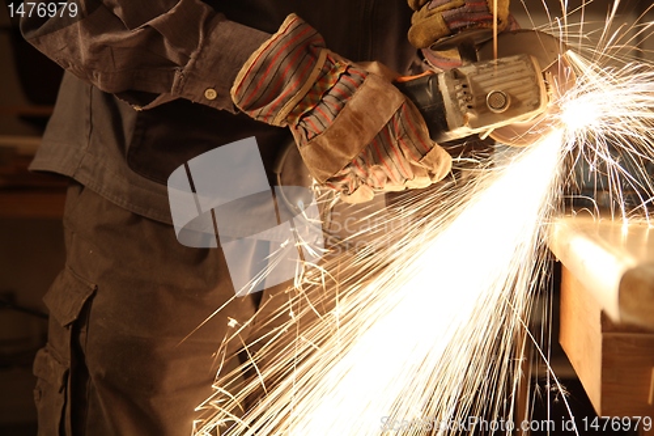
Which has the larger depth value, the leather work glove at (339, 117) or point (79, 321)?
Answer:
Point (79, 321) sits farther back.
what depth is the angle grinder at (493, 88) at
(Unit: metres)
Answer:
That's 0.820m.
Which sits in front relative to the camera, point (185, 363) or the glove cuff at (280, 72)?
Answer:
The glove cuff at (280, 72) is in front.
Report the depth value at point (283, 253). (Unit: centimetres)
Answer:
Roughly 104.9cm from the viewpoint.
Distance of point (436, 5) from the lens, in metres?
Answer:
It's 0.941m away.
